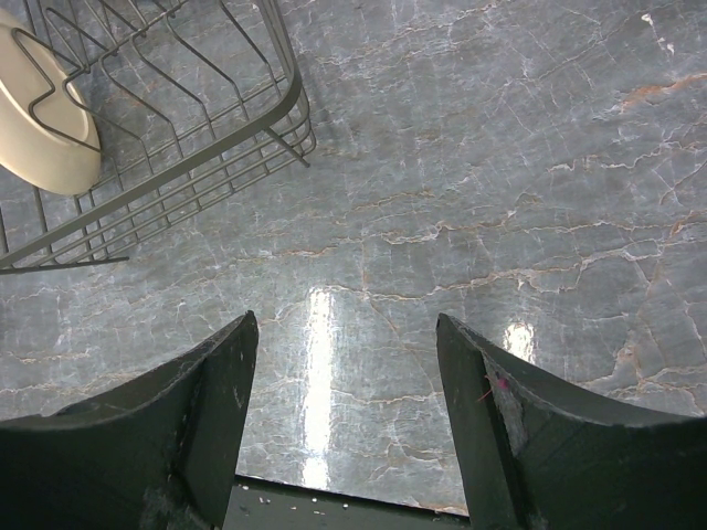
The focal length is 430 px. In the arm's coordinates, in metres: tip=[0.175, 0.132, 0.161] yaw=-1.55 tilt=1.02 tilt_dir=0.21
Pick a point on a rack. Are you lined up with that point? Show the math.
Rack: at (190, 85)
Going straight down, the gripper lands at: (411, 323)
Gap right in the picture ≈ -0.182 m
Gap up in the picture ≈ 0.200 m
Picture right, in the arm's axes = (cos(yaw), sin(yaw)) = (cos(-1.55), sin(-1.55)) = (0.021, -1.000)
Picture up, in the arm's axes = (-sin(yaw), cos(yaw)) = (1.000, 0.021)
Move = gap right × picture right + gap up × picture up = -0.182 × (0.021, -1.000) + 0.200 × (1.000, 0.021) = (0.196, 0.186) m
New position = tip + move = (0.175, 0.132) + (0.196, 0.186) = (0.371, 0.318) m
Distance to move = √(0.196² + 0.186²) = 0.270 m
Lined up (within 0.02 m)? 0.270 ≥ 0.02, so no
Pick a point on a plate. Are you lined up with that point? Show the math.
Plate: at (50, 160)
Going straight down, the gripper lands at: (411, 323)
Gap right in the picture ≈ -0.235 m
Gap up in the picture ≈ 0.112 m
Picture right, in the arm's axes = (cos(yaw), sin(yaw)) = (cos(-1.55), sin(-1.55)) = (0.021, -1.000)
Picture up, in the arm's axes = (-sin(yaw), cos(yaw)) = (1.000, 0.021)
Move = gap right × picture right + gap up × picture up = -0.235 × (0.021, -1.000) + 0.112 × (1.000, 0.021) = (0.107, 0.237) m
New position = tip + move = (0.175, 0.132) + (0.107, 0.237) = (0.282, 0.369) m
Distance to move = √(0.107² + 0.237²) = 0.260 m
Lined up (within 0.02 m)? 0.260 ≥ 0.02, so no
